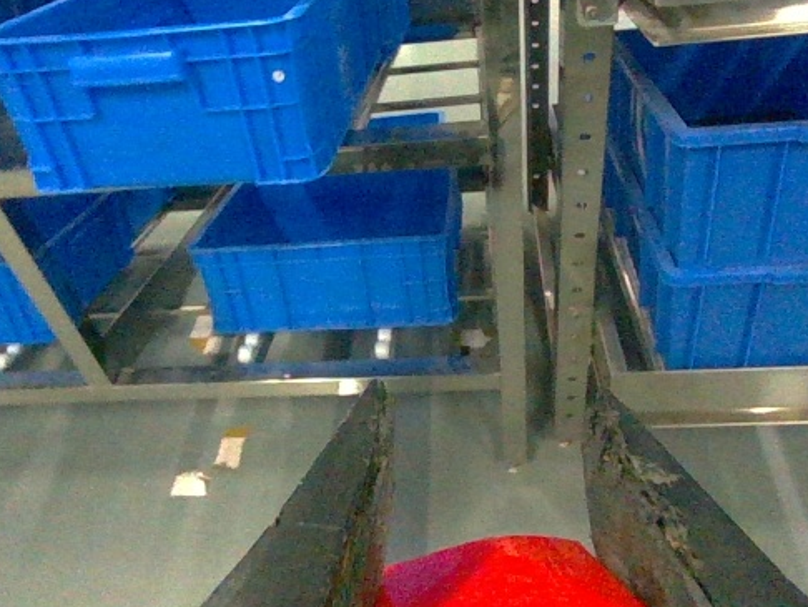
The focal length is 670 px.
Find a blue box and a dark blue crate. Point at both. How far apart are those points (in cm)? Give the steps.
Blue box: at (341, 250), depth ≈ 103.0 cm
Dark blue crate: at (78, 236), depth ≈ 122.4 cm
Gap across the image ≈ 50.4 cm
Depth gap = 122.4 − 103.0 = 19.4 cm
Distance = √(gap across the image² + depth gap²) = √(50.4² + 19.4²) = 54.0 cm
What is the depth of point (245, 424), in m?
1.31
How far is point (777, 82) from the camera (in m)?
1.09
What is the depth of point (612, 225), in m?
1.16
